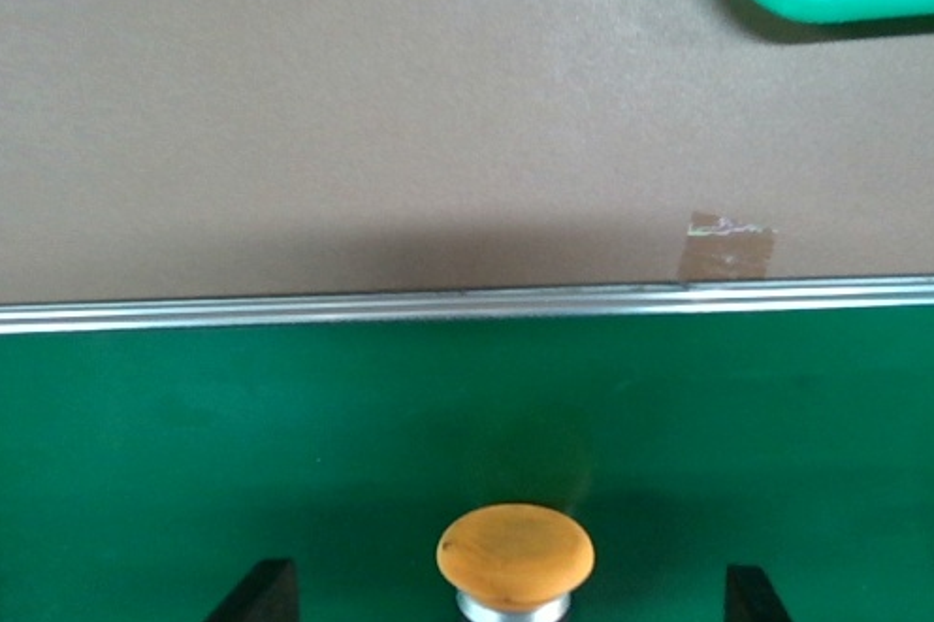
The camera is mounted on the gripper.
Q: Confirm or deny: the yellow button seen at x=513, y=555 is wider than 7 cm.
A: no
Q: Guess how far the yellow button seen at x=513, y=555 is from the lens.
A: 17.9 cm
